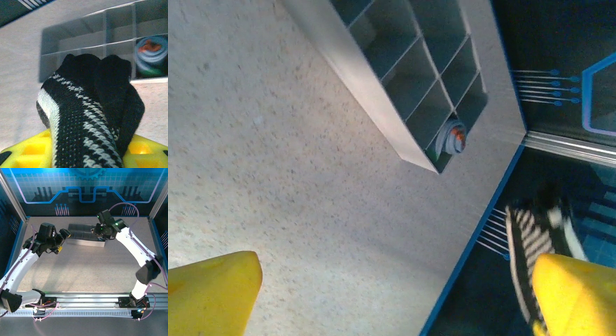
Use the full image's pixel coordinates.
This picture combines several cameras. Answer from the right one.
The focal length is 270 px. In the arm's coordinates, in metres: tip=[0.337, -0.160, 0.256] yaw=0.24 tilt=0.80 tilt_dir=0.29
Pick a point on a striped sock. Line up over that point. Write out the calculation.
Striped sock: pixel (528, 241)
Spot straight below the gripper: (206, 128)
Error right in the image ≈ 0.147 m
Error up in the image ≈ -0.074 m
Image right, in the arm's axes = (cos(yaw), sin(yaw)) = (cos(0.24), sin(0.24)) = (0.971, 0.238)
Image up, in the arm's axes = (-sin(yaw), cos(yaw)) = (-0.238, 0.971)
Move = error right × image right + error up × image up = 0.147 × (0.971, 0.238) + (-0.074) × (-0.238, 0.971) = (0.160, -0.037) m
Goal = tip + move = (0.337, -0.160) + (0.160, -0.037) = (0.497, -0.197) m
Length of the move = √(0.160² + (-0.037)²) = 0.164 m
Lined up before moving (within 0.02 m)? 0.164 ≥ 0.02, so no
